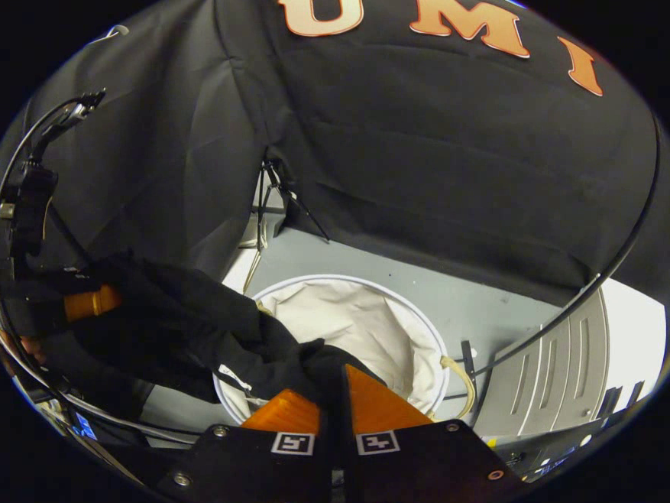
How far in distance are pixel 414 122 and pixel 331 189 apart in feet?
1.506

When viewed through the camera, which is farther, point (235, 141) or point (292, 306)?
point (235, 141)

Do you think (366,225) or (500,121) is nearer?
(500,121)

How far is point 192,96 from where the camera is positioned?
594 millimetres

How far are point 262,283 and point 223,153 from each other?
0.664 meters

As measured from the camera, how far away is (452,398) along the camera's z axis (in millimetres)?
687

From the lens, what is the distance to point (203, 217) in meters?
0.894

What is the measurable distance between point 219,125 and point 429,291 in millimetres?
1109

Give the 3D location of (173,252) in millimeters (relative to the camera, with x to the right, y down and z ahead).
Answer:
(-629, 2, 810)

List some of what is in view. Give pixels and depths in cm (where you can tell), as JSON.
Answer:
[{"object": "grey floor", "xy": [488, 300], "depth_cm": 86.1}, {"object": "white laundry hamper", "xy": [366, 323]}]

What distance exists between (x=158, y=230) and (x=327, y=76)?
87.3 centimetres

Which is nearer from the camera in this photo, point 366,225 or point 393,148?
point 393,148

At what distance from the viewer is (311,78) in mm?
671

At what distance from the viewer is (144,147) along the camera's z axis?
589 millimetres

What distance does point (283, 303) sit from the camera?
1.450ft

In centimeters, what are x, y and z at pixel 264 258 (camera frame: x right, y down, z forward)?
(-33.9, 3.9, 114.9)

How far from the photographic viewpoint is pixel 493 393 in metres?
0.589

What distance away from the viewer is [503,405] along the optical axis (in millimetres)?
455
